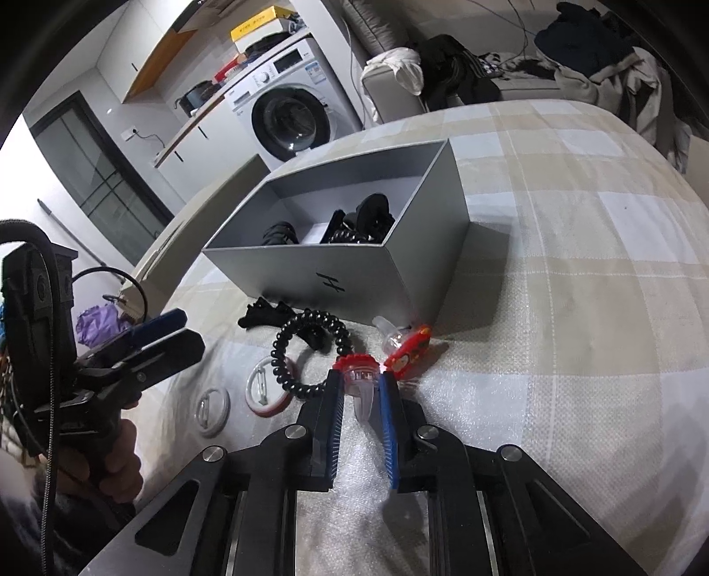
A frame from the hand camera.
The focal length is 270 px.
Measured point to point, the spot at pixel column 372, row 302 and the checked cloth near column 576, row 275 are 4.6 in apart.
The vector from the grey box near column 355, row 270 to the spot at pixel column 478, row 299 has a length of 2.8 in.
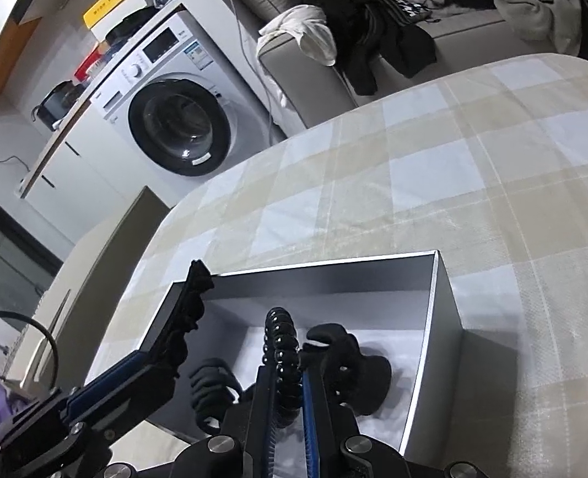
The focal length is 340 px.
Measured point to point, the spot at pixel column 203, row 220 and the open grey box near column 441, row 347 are 15.3 in apart.
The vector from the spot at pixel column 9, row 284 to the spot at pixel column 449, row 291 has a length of 99.1 in.
